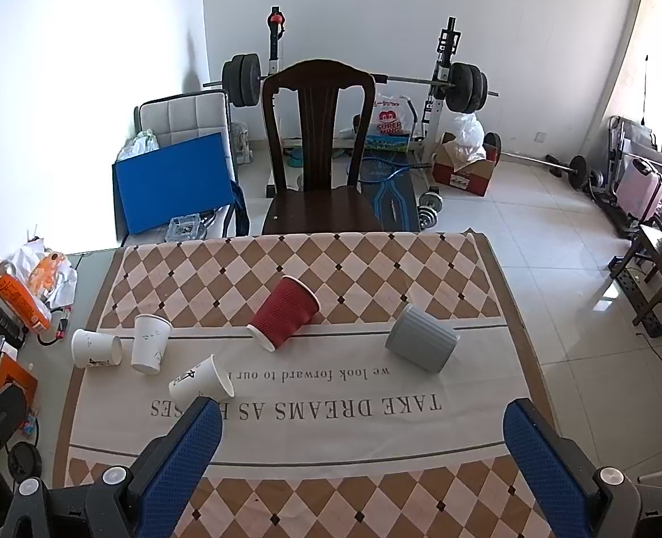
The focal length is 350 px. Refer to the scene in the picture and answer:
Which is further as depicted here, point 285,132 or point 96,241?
point 285,132

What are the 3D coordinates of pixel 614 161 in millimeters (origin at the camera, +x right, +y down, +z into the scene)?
(2295, -963, 2094)

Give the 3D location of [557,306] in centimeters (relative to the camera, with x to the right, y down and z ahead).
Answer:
(115.8, 17.3, 152.6)

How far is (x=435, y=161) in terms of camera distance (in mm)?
2130

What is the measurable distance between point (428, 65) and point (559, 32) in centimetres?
104.6

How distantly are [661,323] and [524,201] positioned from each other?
1263mm

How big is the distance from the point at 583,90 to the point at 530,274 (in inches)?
68.64

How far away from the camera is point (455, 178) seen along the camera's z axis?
2.13 m

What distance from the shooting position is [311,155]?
1.33 metres

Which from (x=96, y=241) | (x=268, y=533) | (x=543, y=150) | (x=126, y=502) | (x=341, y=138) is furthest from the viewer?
(x=543, y=150)

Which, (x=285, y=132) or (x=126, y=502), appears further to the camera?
(x=285, y=132)

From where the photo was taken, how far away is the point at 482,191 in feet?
6.95

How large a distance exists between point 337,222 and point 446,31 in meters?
1.38

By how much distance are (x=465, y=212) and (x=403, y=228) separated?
552 millimetres

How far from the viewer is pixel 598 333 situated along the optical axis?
4.617 ft

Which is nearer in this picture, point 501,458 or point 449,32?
point 501,458

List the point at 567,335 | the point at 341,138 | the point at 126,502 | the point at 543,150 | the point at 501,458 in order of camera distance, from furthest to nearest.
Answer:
the point at 543,150, the point at 341,138, the point at 567,335, the point at 501,458, the point at 126,502

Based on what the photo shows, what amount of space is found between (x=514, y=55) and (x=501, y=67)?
0.14m

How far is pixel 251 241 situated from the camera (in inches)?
29.82

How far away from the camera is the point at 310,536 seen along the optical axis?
37.7 cm

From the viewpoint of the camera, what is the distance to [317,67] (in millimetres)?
1134

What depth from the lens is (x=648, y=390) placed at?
1156 mm

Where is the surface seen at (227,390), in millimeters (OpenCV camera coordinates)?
(-164, 184, 505)
